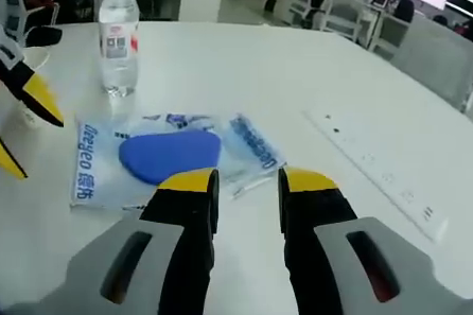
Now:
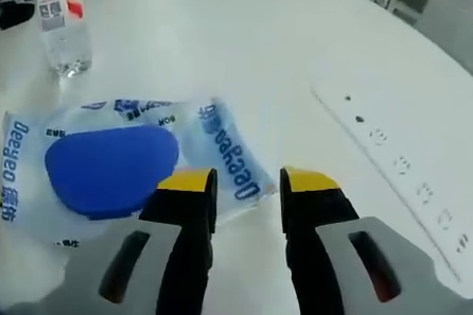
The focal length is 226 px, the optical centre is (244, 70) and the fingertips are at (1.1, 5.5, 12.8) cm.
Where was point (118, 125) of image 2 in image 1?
[173, 131]
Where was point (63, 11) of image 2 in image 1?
[126, 45]
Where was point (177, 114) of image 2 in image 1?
[216, 124]
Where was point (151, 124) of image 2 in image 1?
[198, 130]
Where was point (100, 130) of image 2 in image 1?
[158, 134]
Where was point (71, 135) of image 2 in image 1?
[136, 137]
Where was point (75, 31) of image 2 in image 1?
[130, 61]
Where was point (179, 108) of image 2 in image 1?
[216, 120]
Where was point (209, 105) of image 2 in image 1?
[236, 118]
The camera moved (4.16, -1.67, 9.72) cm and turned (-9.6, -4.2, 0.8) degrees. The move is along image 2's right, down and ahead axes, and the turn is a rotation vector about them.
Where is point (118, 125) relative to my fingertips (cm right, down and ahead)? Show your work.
In image 1: (173, 131)
Lens distortion: too large to triangulate
Estimated depth ≈ 15.9 cm
Right of the camera ≈ -10.3 cm
Down from the camera ≈ 4.5 cm
From the fingertips = (right, down, depth) − fingertips = (-10.3, 4.5, 15.9) − (1.1, 5.5, 12.8) = (-11.4, -1.0, 3.1) cm
If I closed now, would that point be between the fingertips? no
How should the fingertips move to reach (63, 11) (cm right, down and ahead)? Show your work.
In image 1: (126, 45)
Lens distortion: too large to triangulate
Estimated depth ≈ 15.5 cm
Right of the camera ≈ -17.1 cm
Down from the camera ≈ -5.6 cm
From the fingertips = (right, down, depth) − fingertips = (-17.1, -5.6, 15.5) − (1.1, 5.5, 12.8) = (-18.2, -11.1, 2.7) cm
If I closed now, would that point be between the fingertips? no
